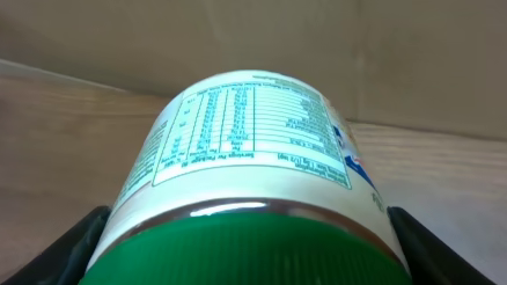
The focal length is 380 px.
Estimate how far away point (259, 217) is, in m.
0.063
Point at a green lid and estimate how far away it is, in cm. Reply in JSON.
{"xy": [234, 255], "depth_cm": 5.7}
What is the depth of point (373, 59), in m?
0.356
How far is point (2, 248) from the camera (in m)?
0.466
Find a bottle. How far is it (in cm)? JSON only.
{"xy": [249, 220], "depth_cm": 6.2}
